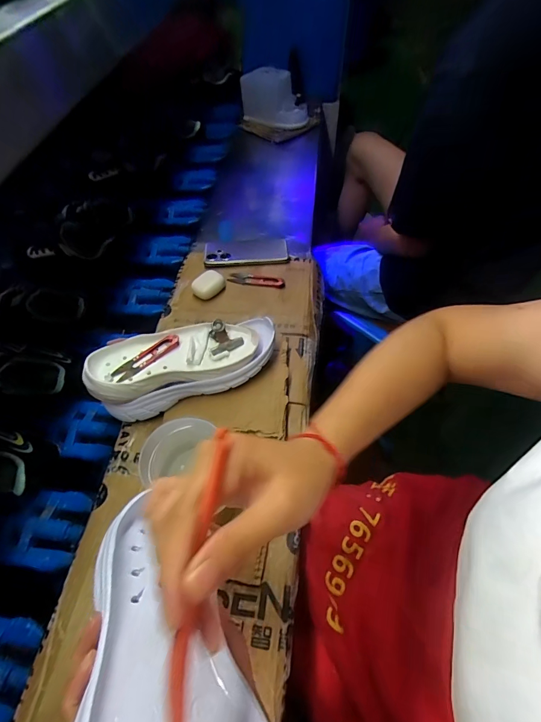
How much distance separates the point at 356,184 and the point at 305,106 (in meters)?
0.257

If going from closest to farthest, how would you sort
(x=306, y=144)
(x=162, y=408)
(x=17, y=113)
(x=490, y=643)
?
(x=490, y=643)
(x=162, y=408)
(x=17, y=113)
(x=306, y=144)

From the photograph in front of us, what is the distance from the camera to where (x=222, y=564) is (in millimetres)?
168

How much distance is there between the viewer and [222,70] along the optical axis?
117.5 cm

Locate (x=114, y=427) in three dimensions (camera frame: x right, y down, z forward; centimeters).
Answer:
(-23.0, 9.9, 54.3)

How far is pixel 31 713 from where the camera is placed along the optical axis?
1.112ft

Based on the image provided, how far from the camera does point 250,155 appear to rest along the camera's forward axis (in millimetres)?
1053

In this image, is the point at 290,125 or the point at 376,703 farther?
the point at 290,125

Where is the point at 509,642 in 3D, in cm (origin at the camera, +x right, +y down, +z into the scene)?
(13.8, 16.3, 21.2)

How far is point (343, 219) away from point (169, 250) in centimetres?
79.0

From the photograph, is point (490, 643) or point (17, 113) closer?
point (490, 643)

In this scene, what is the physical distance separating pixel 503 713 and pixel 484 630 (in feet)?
0.126

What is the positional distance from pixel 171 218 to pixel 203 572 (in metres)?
0.874

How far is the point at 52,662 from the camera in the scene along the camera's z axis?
1.184 feet

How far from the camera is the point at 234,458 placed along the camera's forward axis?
7.60 inches

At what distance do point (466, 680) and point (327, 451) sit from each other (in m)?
0.157

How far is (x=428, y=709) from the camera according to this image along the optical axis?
13.34 inches

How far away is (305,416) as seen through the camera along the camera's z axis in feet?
1.686

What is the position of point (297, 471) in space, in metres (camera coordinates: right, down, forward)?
(0.015, 0.063, 0.207)

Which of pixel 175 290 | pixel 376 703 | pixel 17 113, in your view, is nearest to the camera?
pixel 376 703

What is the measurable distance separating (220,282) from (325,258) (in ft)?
1.140

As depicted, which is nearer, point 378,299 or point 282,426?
point 282,426

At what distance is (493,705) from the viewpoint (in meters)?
0.202
